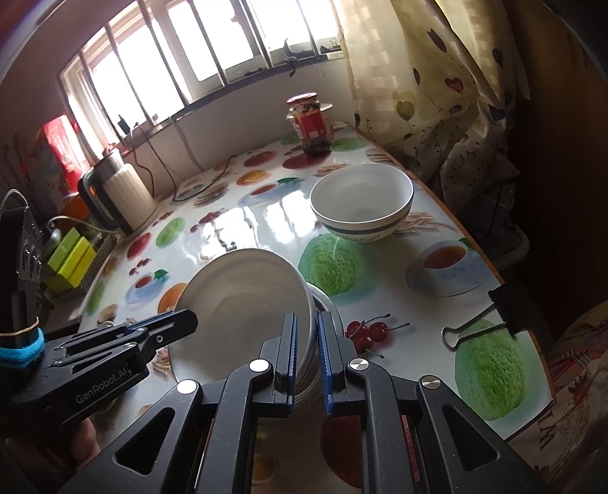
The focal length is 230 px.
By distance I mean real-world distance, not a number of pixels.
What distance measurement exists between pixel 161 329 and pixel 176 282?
0.221m

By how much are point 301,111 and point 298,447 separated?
19.91 inches

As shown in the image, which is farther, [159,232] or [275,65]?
[275,65]

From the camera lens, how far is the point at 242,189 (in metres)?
0.467

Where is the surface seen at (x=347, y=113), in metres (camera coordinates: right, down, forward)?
(0.136, -0.443, 0.608)

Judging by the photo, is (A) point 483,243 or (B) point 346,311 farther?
(A) point 483,243

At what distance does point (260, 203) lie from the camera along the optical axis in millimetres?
397

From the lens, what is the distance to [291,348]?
89mm

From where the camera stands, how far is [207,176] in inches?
24.28

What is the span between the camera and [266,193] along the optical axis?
41.4 centimetres

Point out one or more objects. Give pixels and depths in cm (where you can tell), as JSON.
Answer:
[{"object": "red-lidded jar", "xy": [311, 125], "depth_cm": 41.9}, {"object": "blue-banded bowl", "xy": [361, 201], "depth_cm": 26.9}, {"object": "metal bowl", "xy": [323, 304]}, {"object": "white bowl", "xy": [243, 304], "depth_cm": 16.2}, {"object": "kettle", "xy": [118, 198], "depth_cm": 44.2}, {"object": "binder clip", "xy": [509, 308]}]

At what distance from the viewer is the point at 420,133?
1.487 feet

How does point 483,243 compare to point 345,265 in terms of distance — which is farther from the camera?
point 483,243

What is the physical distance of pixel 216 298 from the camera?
0.543 ft

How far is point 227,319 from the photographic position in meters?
0.163

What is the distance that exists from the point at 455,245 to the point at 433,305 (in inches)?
3.18

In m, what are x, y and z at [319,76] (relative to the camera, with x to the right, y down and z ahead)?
(0.046, -0.524, 0.526)

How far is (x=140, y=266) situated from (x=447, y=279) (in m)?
0.519
